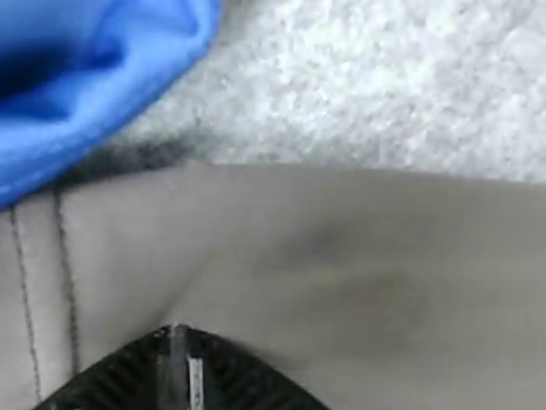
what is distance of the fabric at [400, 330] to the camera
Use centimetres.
Maybe 14.4 centimetres.
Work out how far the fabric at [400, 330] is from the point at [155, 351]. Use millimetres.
I'd say 58 millimetres.
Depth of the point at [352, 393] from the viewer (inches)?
Maybe 5.8 inches.
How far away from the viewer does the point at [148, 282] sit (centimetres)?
Close to 13.3 centimetres.
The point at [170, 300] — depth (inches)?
That's 5.3 inches.
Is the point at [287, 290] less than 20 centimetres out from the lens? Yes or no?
yes
